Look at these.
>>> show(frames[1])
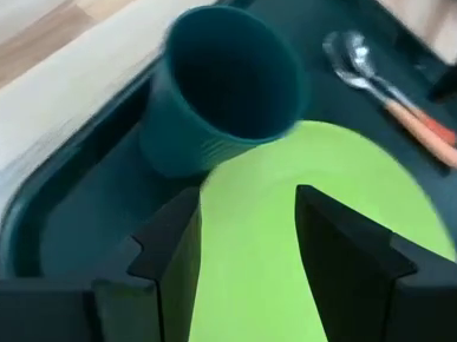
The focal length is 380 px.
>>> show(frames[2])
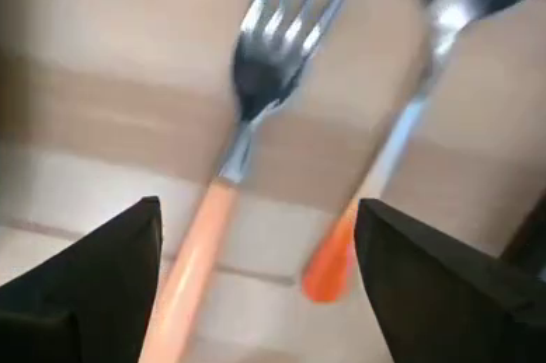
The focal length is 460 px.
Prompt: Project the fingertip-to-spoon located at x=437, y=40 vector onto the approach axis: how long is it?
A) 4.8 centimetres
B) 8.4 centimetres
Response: A

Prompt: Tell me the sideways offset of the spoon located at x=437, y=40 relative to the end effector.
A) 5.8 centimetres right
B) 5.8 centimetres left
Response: A

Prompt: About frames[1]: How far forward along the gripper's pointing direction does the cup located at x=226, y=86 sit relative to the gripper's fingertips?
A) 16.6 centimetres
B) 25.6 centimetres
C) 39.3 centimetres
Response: A

